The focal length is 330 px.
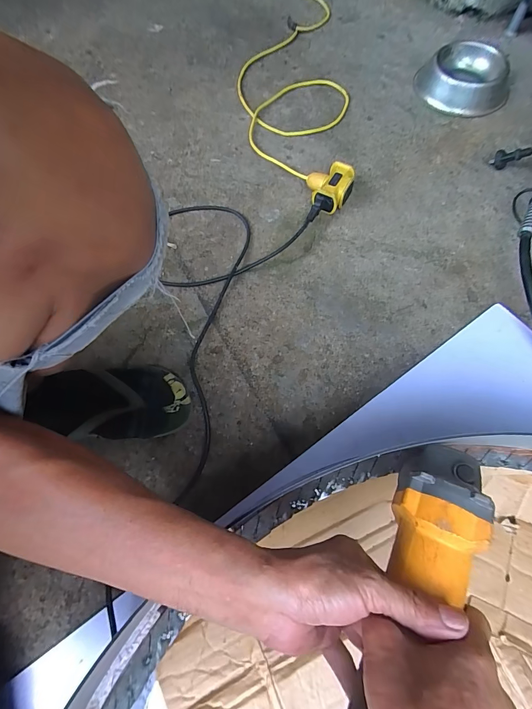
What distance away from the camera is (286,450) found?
0.46 metres

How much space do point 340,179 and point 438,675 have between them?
639mm

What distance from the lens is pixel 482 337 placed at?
511 mm

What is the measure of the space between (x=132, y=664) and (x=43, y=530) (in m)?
0.20

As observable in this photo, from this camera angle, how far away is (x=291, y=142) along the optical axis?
2.240ft

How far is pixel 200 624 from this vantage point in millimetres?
374

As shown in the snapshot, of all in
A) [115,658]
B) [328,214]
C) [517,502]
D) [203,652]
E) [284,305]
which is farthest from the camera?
[328,214]

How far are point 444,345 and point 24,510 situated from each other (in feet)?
1.77

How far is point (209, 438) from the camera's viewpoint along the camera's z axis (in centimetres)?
46.7

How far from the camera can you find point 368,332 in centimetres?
52.4

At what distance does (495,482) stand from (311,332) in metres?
0.31

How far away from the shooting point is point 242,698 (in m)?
0.34

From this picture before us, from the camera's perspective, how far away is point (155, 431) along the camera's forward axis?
45.3 cm

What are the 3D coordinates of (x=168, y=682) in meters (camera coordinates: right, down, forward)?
(-0.105, 0.353, 0.351)

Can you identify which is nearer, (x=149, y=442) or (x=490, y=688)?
(x=490, y=688)

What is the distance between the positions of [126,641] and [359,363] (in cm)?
42.9

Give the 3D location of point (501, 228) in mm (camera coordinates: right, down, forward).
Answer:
(433, -232, 600)

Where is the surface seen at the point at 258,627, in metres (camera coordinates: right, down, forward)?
(-0.005, 0.180, 0.215)

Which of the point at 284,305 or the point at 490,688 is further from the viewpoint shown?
the point at 284,305

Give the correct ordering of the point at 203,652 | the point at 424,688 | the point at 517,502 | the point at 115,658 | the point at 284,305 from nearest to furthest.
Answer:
the point at 424,688 < the point at 115,658 < the point at 203,652 < the point at 517,502 < the point at 284,305

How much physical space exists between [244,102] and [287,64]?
17.9 centimetres

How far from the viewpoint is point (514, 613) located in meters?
0.36
